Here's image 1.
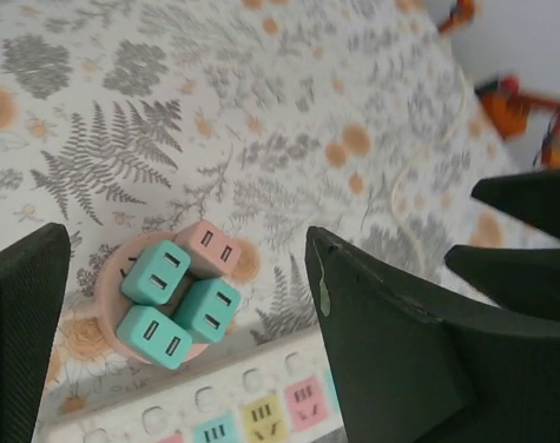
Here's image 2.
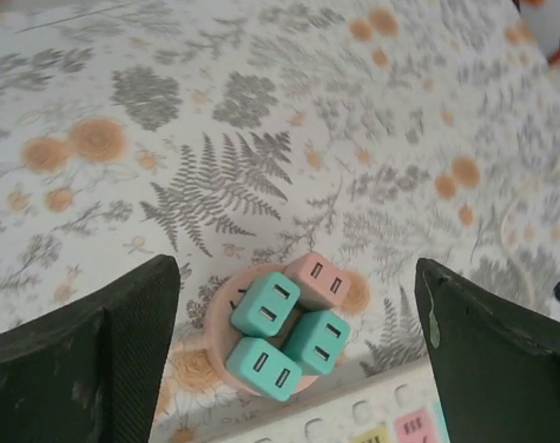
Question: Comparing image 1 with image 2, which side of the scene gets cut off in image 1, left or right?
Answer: left

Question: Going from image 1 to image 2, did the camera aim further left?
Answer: yes

